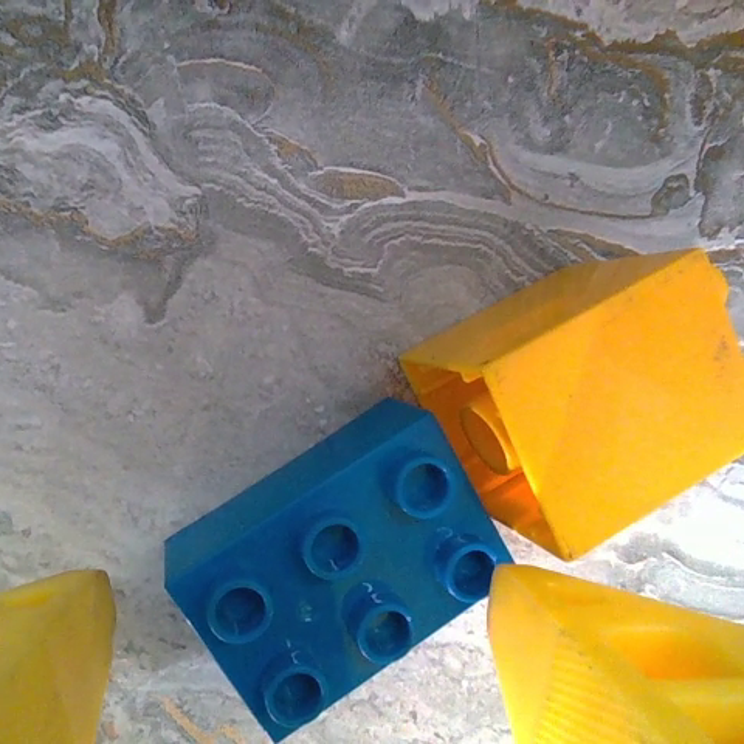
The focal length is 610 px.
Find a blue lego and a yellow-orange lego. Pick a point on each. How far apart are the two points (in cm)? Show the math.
Blue lego: at (366, 543), depth ≈ 9.1 cm
Yellow-orange lego: at (594, 394), depth ≈ 8.5 cm
Offset in the image plane ≈ 3.9 cm
Depth offset = 9.1 − 8.5 = 0.6 cm
Distance = √(offset in the image plane² + depth offset²) = √(3.9² + 0.6²) = 3.9 cm
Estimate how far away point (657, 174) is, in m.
0.119
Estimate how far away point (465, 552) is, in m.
0.095
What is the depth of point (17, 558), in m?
0.101
